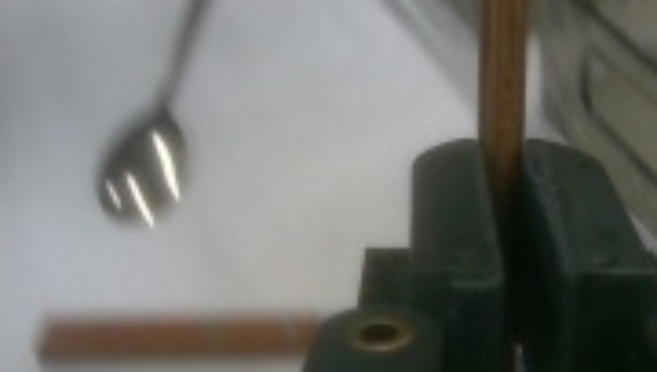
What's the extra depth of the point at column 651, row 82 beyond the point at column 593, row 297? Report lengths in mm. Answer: roughly 153 mm
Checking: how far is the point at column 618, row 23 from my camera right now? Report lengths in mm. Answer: roughly 304 mm
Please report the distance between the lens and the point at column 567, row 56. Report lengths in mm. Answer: roughly 268 mm
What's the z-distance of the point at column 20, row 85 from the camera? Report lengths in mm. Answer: roughly 385 mm
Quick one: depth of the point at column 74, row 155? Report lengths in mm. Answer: roughly 352 mm
